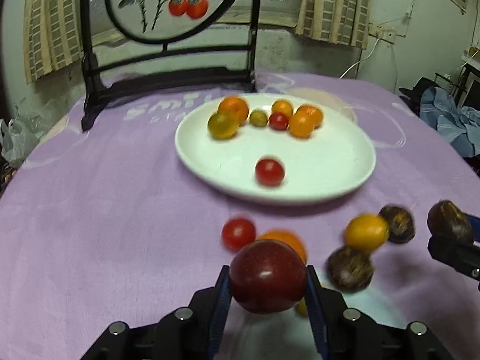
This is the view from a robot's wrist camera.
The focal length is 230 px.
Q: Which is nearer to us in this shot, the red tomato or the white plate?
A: the red tomato
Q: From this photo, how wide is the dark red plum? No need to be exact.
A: about 0.03 metres
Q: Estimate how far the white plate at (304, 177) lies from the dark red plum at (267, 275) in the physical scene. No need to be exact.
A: about 0.18 metres
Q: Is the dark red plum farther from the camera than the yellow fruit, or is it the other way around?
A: the yellow fruit
